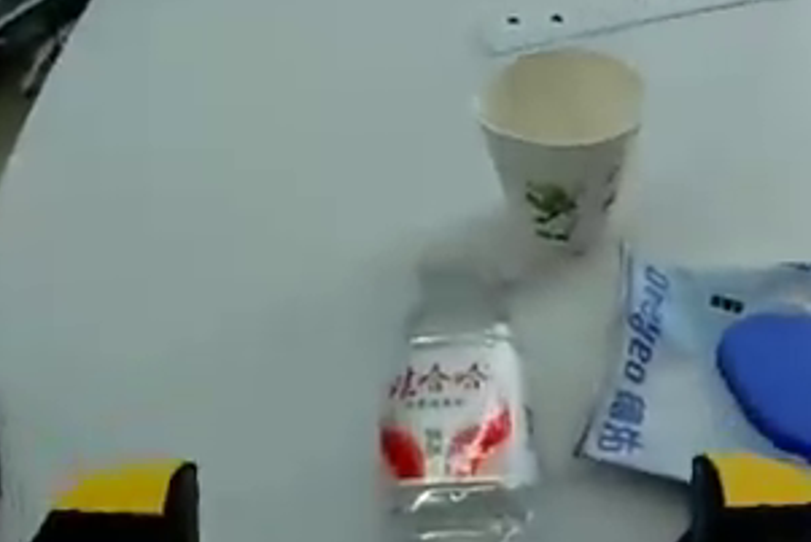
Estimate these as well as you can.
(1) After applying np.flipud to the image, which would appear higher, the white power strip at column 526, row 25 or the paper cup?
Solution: the paper cup
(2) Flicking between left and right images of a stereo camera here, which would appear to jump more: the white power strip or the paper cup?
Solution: the paper cup
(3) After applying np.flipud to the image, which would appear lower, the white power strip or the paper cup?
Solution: the white power strip
